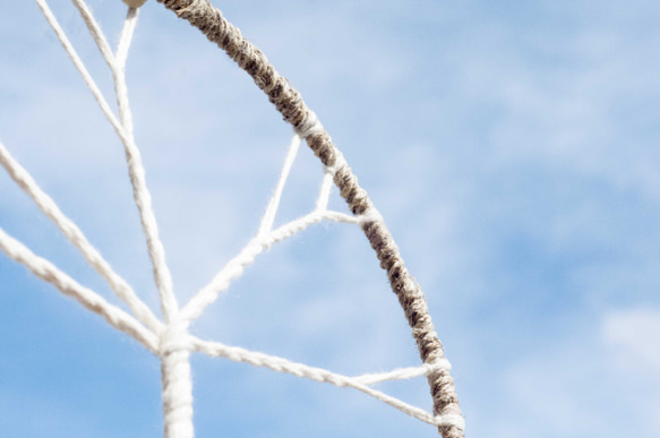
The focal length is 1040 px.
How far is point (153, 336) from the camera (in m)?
0.284
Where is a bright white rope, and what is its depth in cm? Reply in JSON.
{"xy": [142, 175], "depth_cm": 30.5}
